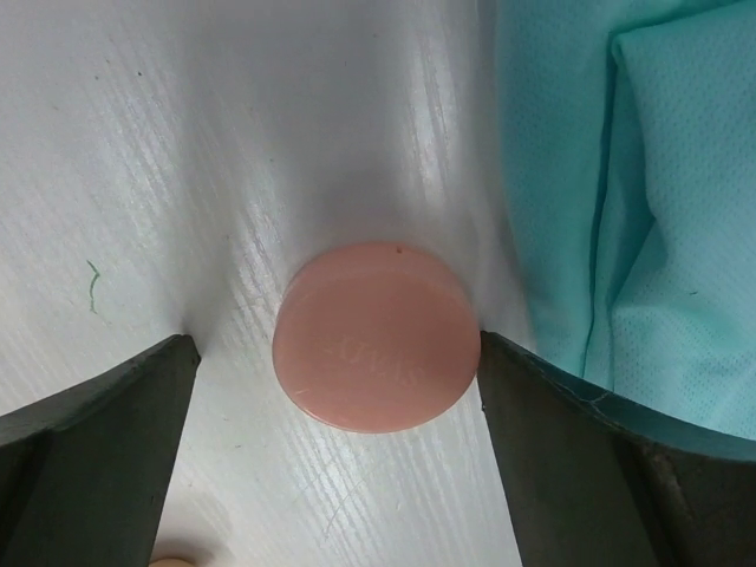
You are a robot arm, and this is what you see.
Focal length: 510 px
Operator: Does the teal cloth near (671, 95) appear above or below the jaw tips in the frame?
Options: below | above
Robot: above
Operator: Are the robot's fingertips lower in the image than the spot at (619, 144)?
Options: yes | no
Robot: yes
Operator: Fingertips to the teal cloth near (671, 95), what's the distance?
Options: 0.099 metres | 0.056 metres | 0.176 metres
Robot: 0.099 metres
